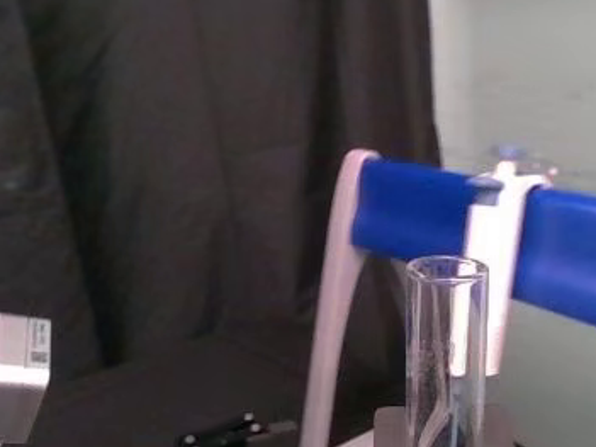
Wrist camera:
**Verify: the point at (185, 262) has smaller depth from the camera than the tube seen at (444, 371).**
nope

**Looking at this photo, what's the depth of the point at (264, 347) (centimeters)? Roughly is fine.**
82 centimeters

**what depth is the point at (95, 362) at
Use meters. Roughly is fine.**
0.81 meters

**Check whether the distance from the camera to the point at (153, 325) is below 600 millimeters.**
nope

